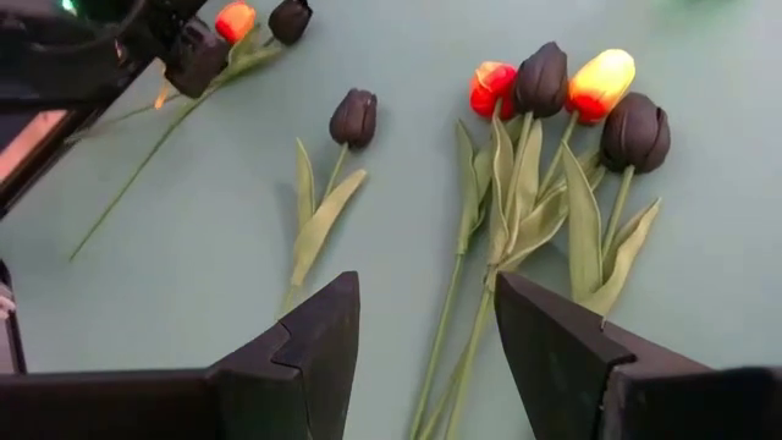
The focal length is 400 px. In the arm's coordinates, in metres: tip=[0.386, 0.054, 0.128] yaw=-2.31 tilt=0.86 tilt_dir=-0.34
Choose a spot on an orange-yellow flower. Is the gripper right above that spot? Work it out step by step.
Orange-yellow flower: pixel (601, 81)
Spot straight below the gripper: (515, 341)
Gap right in the image ≈ 0.068 m
Gap up in the image ≈ 0.141 m
Image right, in the arm's axes = (cos(yaw), sin(yaw)) = (cos(-2.31), sin(-2.31)) = (-0.674, -0.739)
Image up, in the arm's axes = (-sin(yaw), cos(yaw)) = (0.739, -0.674)
Move = gap right × image right + gap up × image up = 0.068 × (-0.674, -0.739) + 0.141 × (0.739, -0.674) = (0.058, -0.145) m
New position = tip + move = (0.386, 0.054) + (0.058, -0.145) = (0.444, -0.091) m
Length of the move = √(0.058² + (-0.145)²) = 0.156 m
Lined up (within 0.02 m)? 0.156 ≥ 0.02, so no
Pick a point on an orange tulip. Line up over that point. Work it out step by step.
Orange tulip: pixel (493, 80)
Spot straight below the gripper: (515, 341)
Gap right in the image ≈ 0.007 m, ignoring height (the point only appears left of the landing spot because of the viewpoint)
Gap up in the image ≈ 0.161 m
Image right, in the arm's axes = (cos(yaw), sin(yaw)) = (cos(-2.31), sin(-2.31)) = (-0.674, -0.739)
Image up, in the arm's axes = (-sin(yaw), cos(yaw)) = (0.739, -0.674)
Move = gap right × image right + gap up × image up = 0.007 × (-0.674, -0.739) + 0.161 × (0.739, -0.674) = (0.114, -0.114) m
New position = tip + move = (0.386, 0.054) + (0.114, -0.114) = (0.500, -0.060) m
Length of the move = √(0.114² + (-0.114)²) = 0.161 m
Lined up before the move (within 0.02 m)? 0.161 ≥ 0.02, so no
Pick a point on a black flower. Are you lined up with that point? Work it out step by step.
Black flower: pixel (637, 130)
Spot straight below the gripper: (515, 341)
Gap right in the image ≈ 0.079 m
Gap up in the image ≈ 0.103 m
Image right, in the arm's axes = (cos(yaw), sin(yaw)) = (cos(-2.31), sin(-2.31)) = (-0.674, -0.739)
Image up, in the arm's axes = (-sin(yaw), cos(yaw)) = (0.739, -0.674)
Move = gap right × image right + gap up × image up = 0.079 × (-0.674, -0.739) + 0.103 × (0.739, -0.674) = (0.023, -0.128) m
New position = tip + move = (0.386, 0.054) + (0.023, -0.128) = (0.409, -0.074) m
Length of the move = √(0.023² + (-0.128)²) = 0.130 m
Lined up (within 0.02 m)? 0.130 ≥ 0.02, so no
